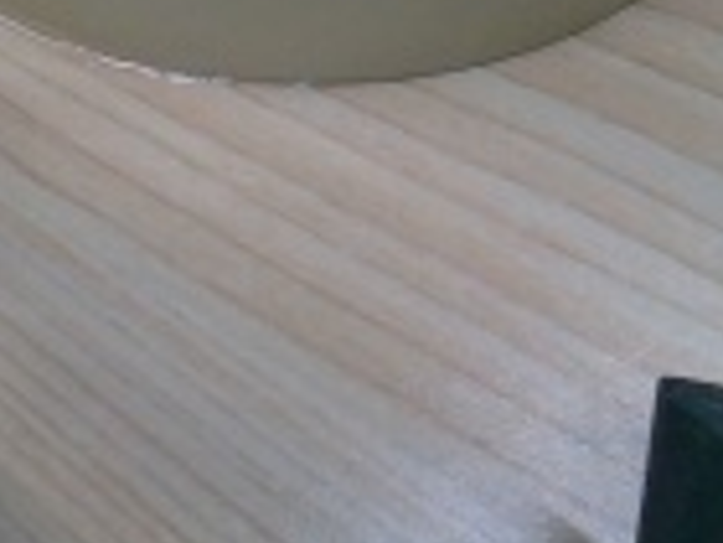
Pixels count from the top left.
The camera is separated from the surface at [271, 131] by 0.137 m.
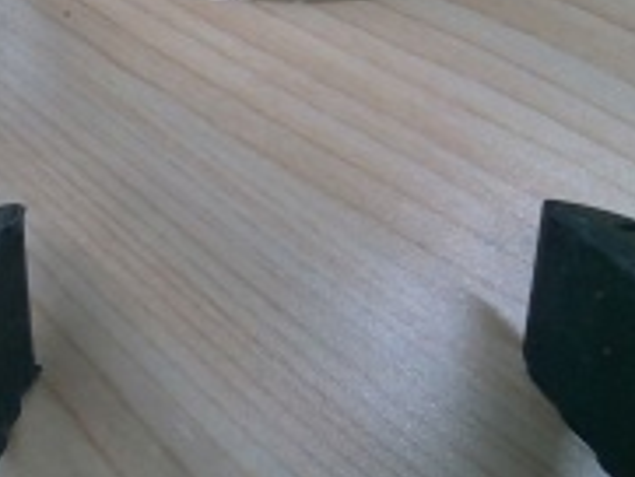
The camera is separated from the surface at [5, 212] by 0.085 m.
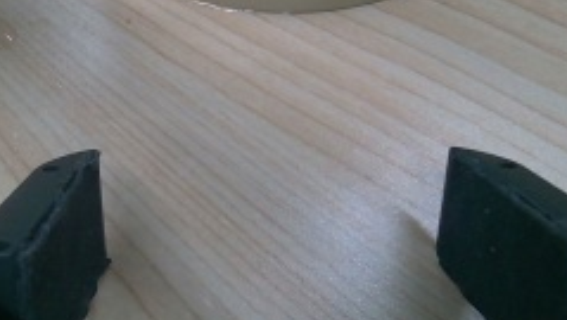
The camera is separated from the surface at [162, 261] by 0.103 m.
